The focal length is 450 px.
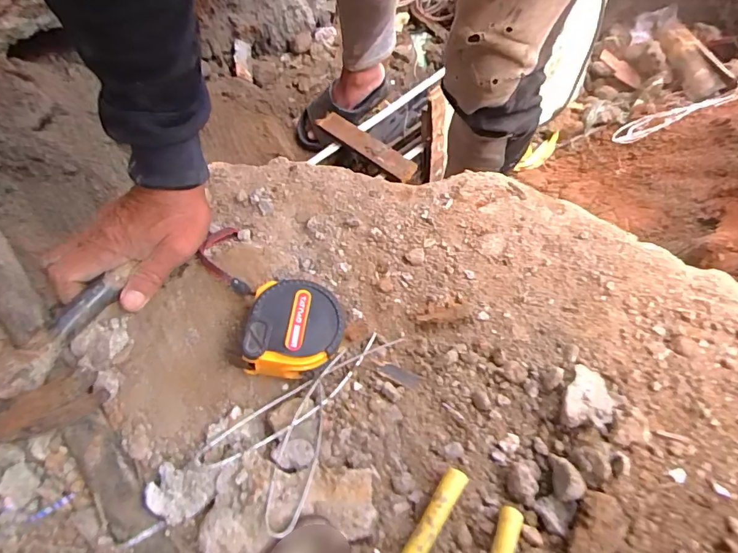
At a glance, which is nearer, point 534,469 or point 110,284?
point 534,469

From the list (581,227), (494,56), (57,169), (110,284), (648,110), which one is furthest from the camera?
(648,110)

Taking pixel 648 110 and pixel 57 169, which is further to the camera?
pixel 648 110

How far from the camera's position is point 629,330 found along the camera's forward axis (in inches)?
14.13

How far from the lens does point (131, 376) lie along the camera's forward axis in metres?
0.332

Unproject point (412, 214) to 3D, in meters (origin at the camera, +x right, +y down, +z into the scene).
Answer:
(0.043, -0.061, 0.439)

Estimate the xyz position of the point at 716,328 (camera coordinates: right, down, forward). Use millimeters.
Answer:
(276, 41, 355)

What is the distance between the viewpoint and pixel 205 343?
34.8 centimetres

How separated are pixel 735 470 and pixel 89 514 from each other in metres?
0.414

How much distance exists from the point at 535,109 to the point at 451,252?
285 millimetres

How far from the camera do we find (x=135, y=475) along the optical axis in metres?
0.293

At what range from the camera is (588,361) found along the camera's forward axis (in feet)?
1.111

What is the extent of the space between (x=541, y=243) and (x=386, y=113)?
2.157 feet

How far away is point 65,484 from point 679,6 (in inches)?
69.98

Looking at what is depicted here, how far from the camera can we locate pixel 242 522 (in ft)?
0.835

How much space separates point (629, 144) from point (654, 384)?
912mm

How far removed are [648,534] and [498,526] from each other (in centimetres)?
9.5

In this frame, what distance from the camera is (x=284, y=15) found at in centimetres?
129.2

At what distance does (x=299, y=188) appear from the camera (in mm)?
473

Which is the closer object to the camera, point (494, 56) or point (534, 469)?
point (534, 469)

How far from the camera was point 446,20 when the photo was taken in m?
1.404

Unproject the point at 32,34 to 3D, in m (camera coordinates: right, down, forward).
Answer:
(-0.638, -0.461, 0.870)

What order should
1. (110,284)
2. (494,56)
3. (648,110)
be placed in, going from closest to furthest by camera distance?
(110,284), (494,56), (648,110)
